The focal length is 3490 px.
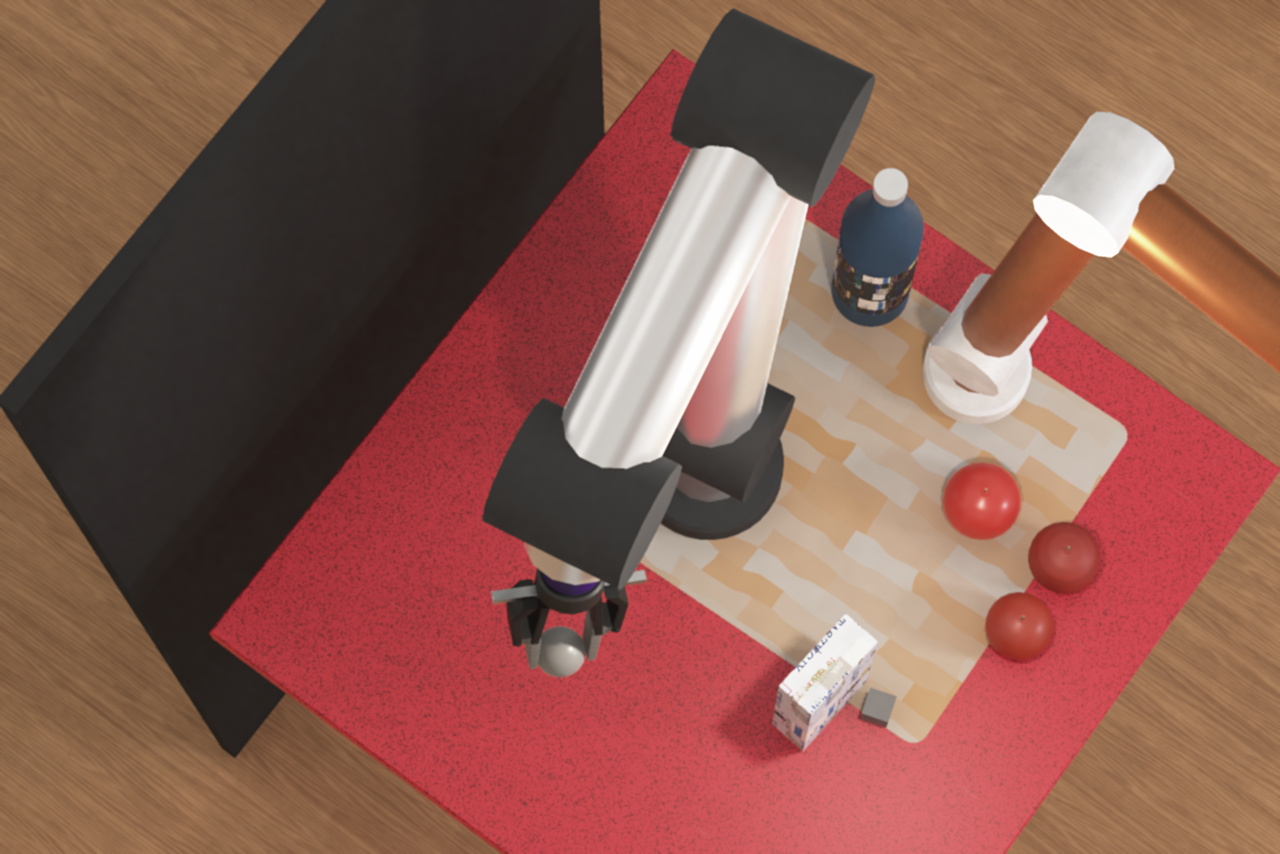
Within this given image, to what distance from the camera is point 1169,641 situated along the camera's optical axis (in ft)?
13.92

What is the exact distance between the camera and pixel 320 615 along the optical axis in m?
3.29

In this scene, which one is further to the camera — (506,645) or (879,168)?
(879,168)

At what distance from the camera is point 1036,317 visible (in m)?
3.06

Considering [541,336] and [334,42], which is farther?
[541,336]

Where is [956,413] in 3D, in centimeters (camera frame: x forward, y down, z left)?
(332.0, -1.3, -30.1)

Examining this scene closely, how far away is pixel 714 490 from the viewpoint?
3.25 meters

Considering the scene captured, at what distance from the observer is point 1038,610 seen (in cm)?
323.7

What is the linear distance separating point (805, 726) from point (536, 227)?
0.58 meters

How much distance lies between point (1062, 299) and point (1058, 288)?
142.0cm

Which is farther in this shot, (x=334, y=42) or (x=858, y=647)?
(x=858, y=647)

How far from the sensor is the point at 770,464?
329.6 centimetres

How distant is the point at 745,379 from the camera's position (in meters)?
2.98

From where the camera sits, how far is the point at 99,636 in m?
4.25

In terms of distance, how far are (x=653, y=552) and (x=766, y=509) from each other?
0.12m

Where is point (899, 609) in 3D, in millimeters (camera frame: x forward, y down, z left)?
(3293, 172, -245)

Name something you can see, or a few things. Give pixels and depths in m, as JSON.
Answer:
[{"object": "cube", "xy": [878, 707], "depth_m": 3.242}, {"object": "bottle", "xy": [877, 252], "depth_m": 3.177}]

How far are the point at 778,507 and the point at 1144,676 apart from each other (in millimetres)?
1054
